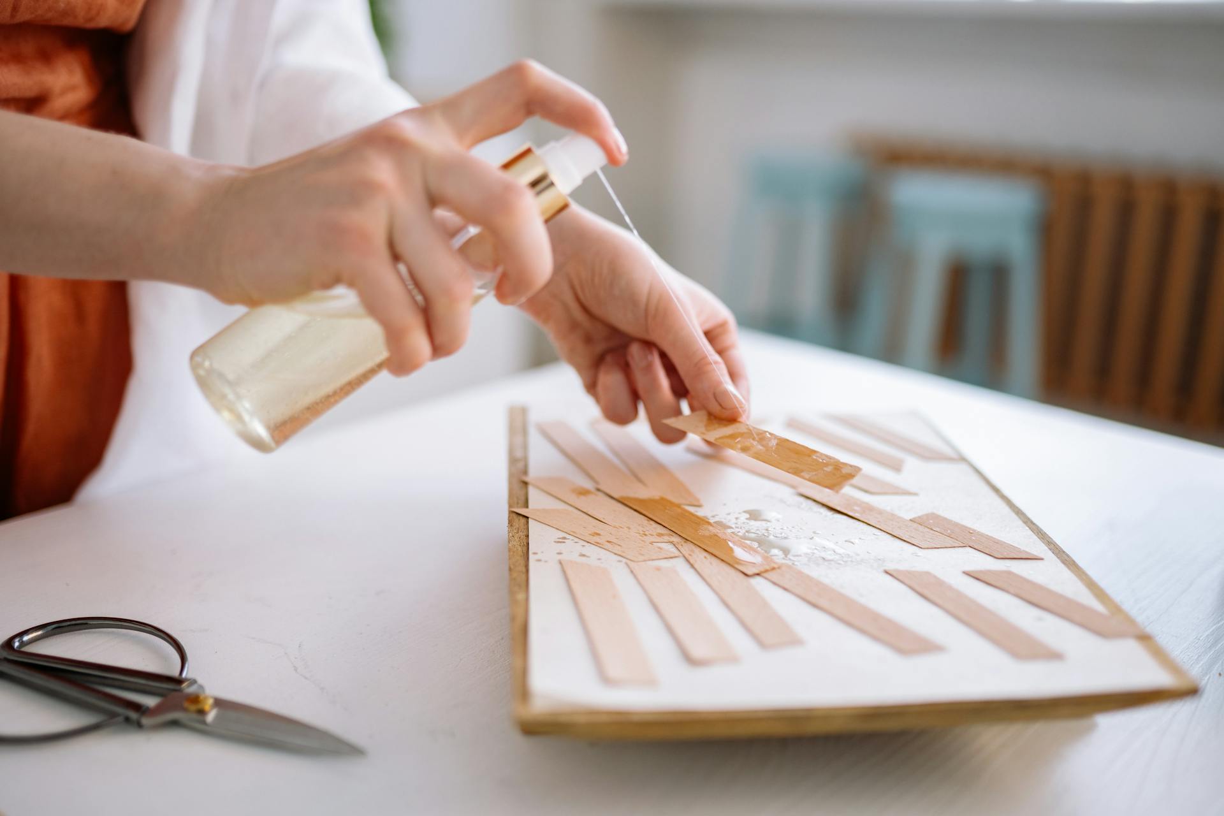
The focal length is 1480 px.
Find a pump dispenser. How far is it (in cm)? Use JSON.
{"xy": [338, 332], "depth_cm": 51.4}
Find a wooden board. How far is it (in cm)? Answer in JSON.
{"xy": [813, 716], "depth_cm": 41.2}
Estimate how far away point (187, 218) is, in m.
0.447
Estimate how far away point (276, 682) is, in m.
0.472
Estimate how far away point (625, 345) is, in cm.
65.4
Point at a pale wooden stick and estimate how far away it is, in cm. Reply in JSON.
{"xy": [1057, 604], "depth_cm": 46.8}
